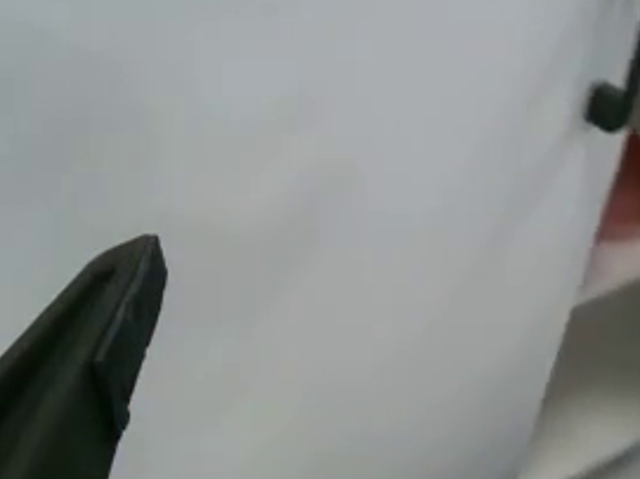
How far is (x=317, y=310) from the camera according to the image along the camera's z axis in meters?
0.34

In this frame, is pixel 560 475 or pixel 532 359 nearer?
pixel 532 359

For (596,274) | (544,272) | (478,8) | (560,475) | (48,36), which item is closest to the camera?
(48,36)

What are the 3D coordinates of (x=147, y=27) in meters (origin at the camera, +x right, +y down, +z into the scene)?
(-0.048, -0.061, 0.238)

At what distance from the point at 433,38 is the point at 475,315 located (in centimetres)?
17.2

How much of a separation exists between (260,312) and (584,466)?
52.6cm

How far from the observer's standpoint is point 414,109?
1.002 feet

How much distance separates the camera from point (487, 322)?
421 mm

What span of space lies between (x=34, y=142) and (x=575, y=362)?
69.8 cm

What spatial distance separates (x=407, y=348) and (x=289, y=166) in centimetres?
14.4

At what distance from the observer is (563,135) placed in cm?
36.3

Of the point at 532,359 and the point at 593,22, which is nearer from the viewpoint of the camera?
the point at 593,22

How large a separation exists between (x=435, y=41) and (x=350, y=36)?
0.04 m

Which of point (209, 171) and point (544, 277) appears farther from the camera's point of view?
point (544, 277)

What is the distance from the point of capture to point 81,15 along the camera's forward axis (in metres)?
0.23

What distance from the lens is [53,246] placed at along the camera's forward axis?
26.3 centimetres

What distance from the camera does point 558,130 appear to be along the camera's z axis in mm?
358

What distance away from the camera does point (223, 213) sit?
11.35 inches

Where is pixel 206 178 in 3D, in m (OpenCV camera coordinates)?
(-0.037, -0.020, 0.276)

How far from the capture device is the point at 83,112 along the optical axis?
9.57 inches

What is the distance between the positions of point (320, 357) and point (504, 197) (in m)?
0.12

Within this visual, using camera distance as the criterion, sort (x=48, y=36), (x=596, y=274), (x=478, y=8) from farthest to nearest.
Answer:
(x=596, y=274)
(x=478, y=8)
(x=48, y=36)

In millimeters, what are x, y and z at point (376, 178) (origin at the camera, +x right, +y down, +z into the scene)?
(24, -24, 316)
